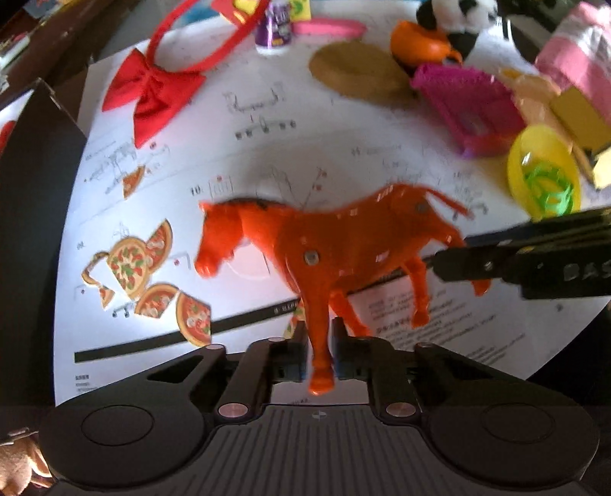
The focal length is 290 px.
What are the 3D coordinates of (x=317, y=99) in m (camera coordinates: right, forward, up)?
(0.000, 0.240, 0.151)

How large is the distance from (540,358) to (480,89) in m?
0.283

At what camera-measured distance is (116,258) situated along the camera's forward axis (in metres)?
0.189

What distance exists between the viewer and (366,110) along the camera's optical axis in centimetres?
24.1

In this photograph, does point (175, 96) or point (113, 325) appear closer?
point (113, 325)

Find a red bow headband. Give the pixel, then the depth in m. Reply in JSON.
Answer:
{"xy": [157, 91], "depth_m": 0.203}

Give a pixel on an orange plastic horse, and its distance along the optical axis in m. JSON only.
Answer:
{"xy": [335, 243], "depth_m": 0.145}

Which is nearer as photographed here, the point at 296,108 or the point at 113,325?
the point at 113,325

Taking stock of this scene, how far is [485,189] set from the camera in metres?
0.226

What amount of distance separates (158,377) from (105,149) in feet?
0.918

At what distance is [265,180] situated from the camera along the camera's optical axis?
0.210 meters

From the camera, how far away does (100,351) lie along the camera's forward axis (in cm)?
16.5

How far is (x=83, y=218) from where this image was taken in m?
0.205

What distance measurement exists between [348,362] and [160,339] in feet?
0.472

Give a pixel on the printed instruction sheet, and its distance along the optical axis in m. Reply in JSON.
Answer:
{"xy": [267, 153], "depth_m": 0.218}

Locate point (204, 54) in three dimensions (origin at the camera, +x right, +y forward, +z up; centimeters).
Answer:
(-13.5, 25.8, 24.6)

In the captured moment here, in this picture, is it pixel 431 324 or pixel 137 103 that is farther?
pixel 137 103

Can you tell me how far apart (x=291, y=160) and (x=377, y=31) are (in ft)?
0.889

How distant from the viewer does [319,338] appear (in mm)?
123

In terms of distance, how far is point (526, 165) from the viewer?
0.697ft
